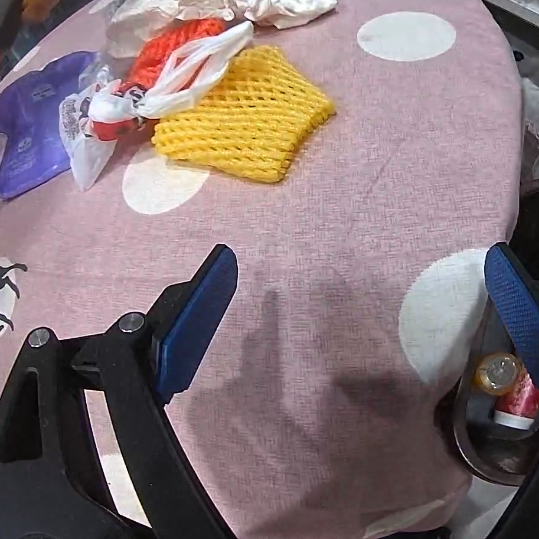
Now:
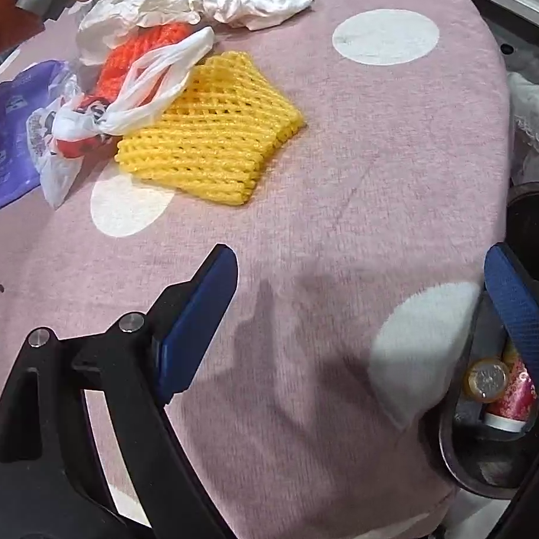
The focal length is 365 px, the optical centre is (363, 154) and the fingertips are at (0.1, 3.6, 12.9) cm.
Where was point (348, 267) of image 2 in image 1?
[378, 236]
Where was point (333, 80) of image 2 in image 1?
[360, 73]
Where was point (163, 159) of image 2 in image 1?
[202, 140]
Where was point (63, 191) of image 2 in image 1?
[94, 174]
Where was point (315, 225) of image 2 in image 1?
[347, 199]
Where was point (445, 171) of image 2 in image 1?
[464, 153]
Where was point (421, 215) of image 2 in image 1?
[444, 190]
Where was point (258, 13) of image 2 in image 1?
[286, 12]
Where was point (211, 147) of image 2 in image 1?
[249, 129]
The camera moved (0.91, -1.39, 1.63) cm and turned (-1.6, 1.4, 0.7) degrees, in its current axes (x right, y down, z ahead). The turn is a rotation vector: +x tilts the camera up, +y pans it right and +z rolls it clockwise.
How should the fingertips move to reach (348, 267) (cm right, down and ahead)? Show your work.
In image 1: (378, 236)
Lens distortion: small
Corrected for the turn = (378, 236) rotated by (1.6, -1.4, -0.7) degrees = (370, 225)
Parallax in y = 225 − 267 = -42 px
Pixels from centre = 225 − 154 = 71 px
Depth = (focal length × move down − pixels from centre × move ahead) / parallax = (365 × (-1.39) − 71 × 1.63) / (-42) = (-507.35 − 115.73) / (-42) = -623.08 / (-42) = 14.8 cm
Right of the camera ≈ -0.6 cm
Down from the camera ≈ 4.8 cm
Offset = (right, down, depth) − fingertips = (-0.6, 4.8, 14.8) − (0.1, 3.6, 12.9) = (-0.7, 1.2, 1.9) cm
Between the fingers? no
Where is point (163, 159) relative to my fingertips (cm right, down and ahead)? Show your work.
In image 1: (202, 140)
Lens distortion: too large to triangulate
Depth ≈ 16.3 cm
Right of the camera ≈ -10.0 cm
Down from the camera ≈ 0.3 cm
Offset = (right, down, depth) − fingertips = (-10.0, 0.3, 16.3) − (0.1, 3.6, 12.9) = (-10.1, -3.3, 3.4) cm
Between the fingers? no
